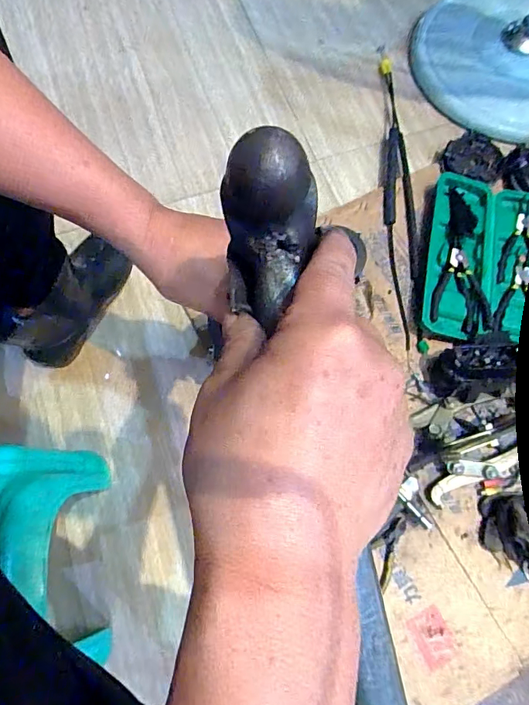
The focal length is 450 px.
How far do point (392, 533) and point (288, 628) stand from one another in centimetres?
54.5

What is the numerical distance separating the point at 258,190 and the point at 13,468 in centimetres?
44.8

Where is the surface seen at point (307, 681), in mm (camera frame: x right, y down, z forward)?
(11, 87, 119)

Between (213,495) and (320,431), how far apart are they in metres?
0.04

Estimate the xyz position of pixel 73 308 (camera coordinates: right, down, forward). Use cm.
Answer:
(-27.0, -6.3, 63.1)

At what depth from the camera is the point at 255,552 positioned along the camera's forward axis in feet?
0.42

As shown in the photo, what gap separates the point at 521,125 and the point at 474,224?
0.934 feet

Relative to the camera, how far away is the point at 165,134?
2.834 feet

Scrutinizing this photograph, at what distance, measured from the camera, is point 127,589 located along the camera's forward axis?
0.60 metres

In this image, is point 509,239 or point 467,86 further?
point 467,86

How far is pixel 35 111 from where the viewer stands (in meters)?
0.27

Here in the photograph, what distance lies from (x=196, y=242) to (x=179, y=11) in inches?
35.73

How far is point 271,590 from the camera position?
124mm

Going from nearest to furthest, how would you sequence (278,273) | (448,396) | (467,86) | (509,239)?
1. (278,273)
2. (448,396)
3. (509,239)
4. (467,86)

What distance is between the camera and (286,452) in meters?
0.13

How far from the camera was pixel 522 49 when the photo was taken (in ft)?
2.90

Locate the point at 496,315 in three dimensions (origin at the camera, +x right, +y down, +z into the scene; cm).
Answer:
(36.2, -5.9, 69.8)

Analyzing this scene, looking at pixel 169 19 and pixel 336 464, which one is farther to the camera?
pixel 169 19

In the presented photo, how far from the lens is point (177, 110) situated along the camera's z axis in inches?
34.54

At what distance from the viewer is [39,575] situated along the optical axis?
450 millimetres

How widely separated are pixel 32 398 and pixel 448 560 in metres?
0.64

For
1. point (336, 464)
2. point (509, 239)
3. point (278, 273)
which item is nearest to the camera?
point (336, 464)
